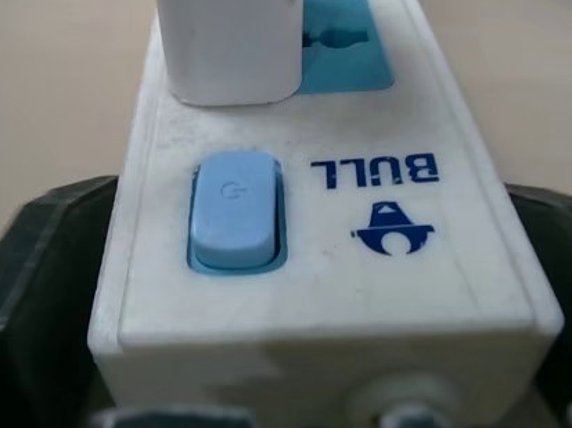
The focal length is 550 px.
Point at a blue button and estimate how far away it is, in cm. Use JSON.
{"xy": [233, 237], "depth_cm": 6.7}
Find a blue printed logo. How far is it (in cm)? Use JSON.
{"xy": [387, 216], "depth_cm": 7.2}
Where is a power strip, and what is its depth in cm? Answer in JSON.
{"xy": [439, 315], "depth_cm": 6.3}
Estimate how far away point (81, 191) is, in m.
0.081
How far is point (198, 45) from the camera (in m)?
0.082
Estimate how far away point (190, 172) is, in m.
0.079
